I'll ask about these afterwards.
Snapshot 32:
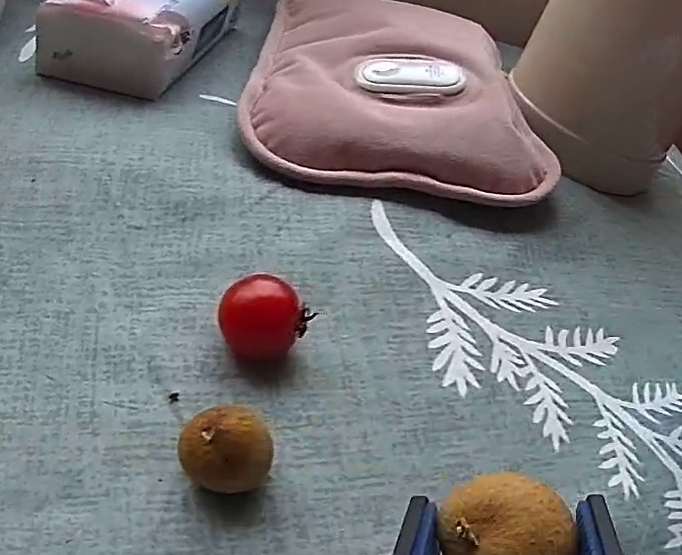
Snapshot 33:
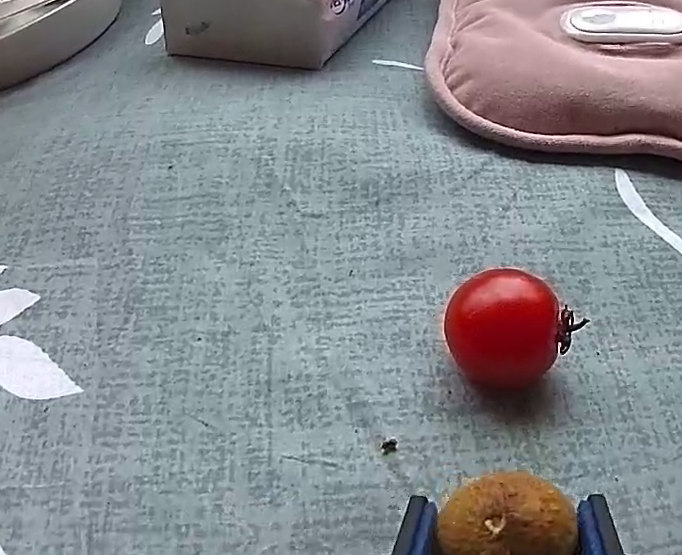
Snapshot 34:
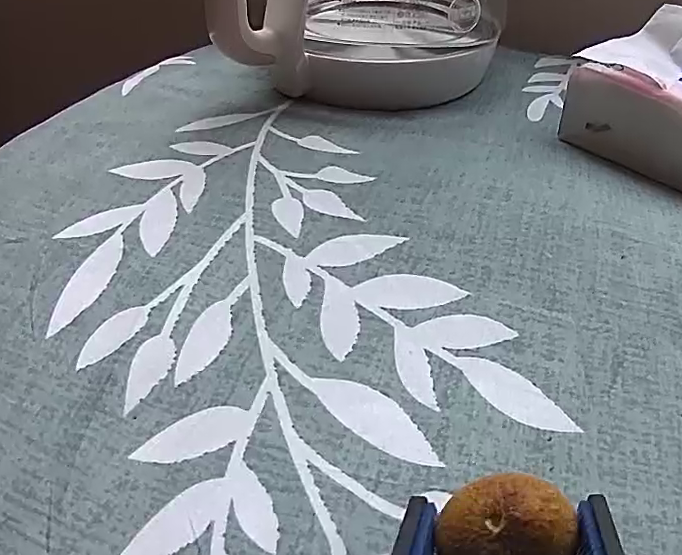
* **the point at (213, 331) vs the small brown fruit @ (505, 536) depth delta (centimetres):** 10.1
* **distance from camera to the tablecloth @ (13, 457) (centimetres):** 15.9
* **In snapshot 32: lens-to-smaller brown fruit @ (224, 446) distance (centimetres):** 16.5
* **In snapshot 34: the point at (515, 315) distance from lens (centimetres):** 20.3
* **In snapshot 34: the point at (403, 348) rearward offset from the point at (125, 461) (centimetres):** 3.3
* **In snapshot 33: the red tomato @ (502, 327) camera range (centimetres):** 13.9
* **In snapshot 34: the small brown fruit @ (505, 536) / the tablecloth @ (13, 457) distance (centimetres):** 14.2
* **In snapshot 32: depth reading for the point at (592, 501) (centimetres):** 10.4
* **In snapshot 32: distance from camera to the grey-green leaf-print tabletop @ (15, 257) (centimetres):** 22.3
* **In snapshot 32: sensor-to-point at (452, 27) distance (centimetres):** 38.2
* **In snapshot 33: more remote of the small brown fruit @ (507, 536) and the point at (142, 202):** point at (142, 202)
